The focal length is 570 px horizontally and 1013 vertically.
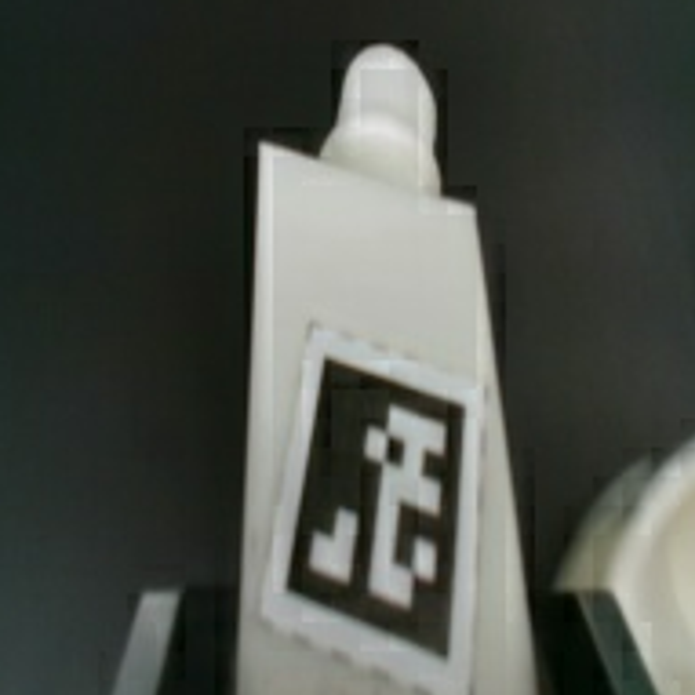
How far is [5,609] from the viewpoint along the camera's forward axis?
159 millimetres

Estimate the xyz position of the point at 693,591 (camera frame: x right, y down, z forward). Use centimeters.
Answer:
(9.4, 3.7, 16.0)

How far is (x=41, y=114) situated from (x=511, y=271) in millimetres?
152

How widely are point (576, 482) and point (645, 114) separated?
0.08 m

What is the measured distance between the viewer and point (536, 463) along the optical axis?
0.564ft

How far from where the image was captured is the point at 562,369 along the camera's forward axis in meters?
0.18

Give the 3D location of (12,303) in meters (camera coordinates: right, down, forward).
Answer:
(-0.101, -0.007, 0.172)

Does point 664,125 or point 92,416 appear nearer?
point 92,416

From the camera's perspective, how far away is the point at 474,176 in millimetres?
186

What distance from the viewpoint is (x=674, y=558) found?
0.526ft

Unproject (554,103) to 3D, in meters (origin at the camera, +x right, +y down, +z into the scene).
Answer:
(0.069, -0.046, 0.192)

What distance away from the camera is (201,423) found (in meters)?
0.17

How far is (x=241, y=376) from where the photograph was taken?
172 millimetres

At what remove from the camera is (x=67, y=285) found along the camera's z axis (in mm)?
174

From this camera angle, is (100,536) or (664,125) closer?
(100,536)

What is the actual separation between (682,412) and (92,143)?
189 mm

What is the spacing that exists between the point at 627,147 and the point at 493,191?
0.05 m

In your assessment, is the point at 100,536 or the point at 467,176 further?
the point at 467,176

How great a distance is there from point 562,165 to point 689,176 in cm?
4.2

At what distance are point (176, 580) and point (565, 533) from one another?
112 mm

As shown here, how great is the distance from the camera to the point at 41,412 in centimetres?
16.8
